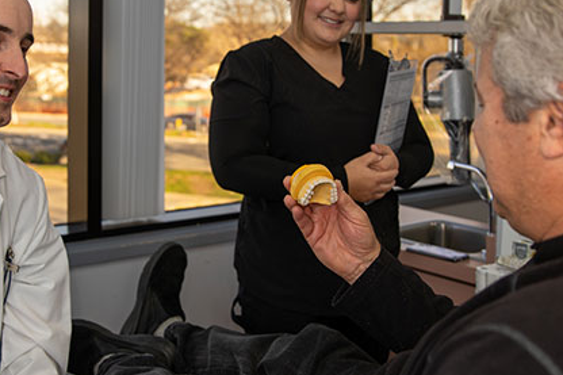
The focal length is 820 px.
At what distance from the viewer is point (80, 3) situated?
292 centimetres

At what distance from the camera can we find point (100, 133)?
2974 mm

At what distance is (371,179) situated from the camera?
2026 mm

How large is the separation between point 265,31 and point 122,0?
0.96 m

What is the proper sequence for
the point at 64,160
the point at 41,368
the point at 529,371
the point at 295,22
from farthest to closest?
1. the point at 64,160
2. the point at 295,22
3. the point at 41,368
4. the point at 529,371

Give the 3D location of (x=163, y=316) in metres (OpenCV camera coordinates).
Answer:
(-0.33, 0.36, 2.27)

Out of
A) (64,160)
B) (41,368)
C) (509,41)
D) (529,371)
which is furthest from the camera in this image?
(64,160)

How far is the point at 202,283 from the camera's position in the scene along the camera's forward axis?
10.5 feet

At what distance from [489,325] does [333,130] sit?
134 centimetres

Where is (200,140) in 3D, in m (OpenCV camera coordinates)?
(-0.35, -0.20, 3.50)

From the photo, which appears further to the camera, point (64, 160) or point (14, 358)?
point (64, 160)

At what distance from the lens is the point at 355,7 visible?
7.20 ft

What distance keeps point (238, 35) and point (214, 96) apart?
160 cm

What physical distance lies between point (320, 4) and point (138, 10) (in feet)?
3.50

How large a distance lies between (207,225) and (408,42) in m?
1.89

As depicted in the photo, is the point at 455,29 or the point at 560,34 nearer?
the point at 560,34

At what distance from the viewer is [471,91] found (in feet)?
7.48

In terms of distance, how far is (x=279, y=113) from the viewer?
6.97 feet

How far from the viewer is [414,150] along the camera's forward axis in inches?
91.8

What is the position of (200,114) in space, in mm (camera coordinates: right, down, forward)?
(-345, -312, 3491)

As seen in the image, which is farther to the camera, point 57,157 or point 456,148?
point 57,157

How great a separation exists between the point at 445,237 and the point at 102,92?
53.4 inches

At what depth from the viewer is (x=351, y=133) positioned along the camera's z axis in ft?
7.09
